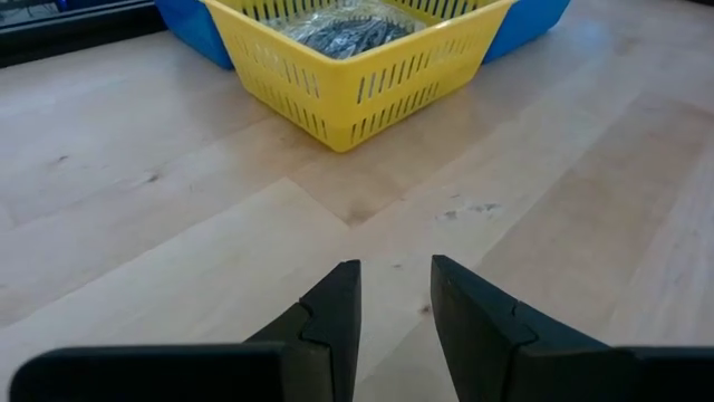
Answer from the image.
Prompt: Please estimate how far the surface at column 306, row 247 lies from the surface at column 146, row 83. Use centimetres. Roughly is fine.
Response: 18 cm

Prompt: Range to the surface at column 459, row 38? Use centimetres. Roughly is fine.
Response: 20 cm

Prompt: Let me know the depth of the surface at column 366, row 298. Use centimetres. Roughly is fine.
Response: 14 cm

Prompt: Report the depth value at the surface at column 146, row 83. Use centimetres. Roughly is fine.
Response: 24 cm

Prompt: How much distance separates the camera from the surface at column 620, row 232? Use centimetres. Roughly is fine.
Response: 17 cm

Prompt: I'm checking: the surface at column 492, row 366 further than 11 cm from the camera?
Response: no

